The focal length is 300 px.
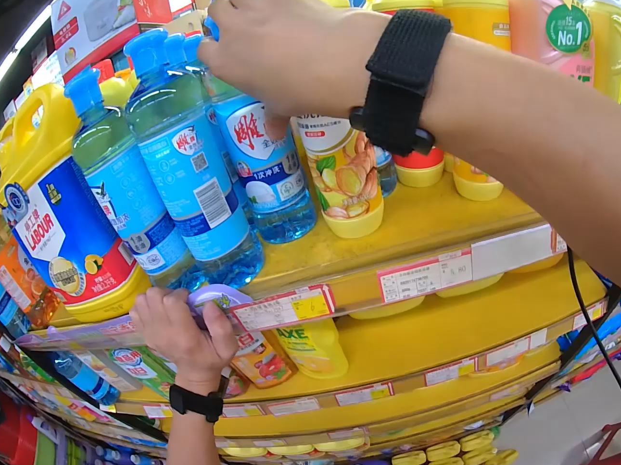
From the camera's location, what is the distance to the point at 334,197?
0.802ft

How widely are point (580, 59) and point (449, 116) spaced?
0.713ft

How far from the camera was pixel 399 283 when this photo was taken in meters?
0.246

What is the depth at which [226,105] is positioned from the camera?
8.63 inches

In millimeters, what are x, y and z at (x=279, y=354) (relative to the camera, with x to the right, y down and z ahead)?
(-53, 185, 423)

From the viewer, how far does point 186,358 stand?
0.813 ft

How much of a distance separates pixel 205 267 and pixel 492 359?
1.484 feet

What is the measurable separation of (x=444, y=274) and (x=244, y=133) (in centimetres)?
21.0

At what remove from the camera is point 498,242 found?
22.4 cm

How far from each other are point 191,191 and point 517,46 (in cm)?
29.5

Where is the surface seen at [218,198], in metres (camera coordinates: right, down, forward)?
(-0.073, -0.027, 0.224)

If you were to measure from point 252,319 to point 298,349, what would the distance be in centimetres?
15.1

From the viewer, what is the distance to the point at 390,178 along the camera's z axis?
308mm

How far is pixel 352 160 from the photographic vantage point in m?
0.222

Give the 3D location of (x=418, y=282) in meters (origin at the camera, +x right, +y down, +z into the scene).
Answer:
(0.094, 0.044, 0.244)

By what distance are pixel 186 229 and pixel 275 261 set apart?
91 millimetres

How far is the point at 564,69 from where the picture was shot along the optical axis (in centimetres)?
14.9

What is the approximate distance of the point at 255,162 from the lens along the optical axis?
246 millimetres
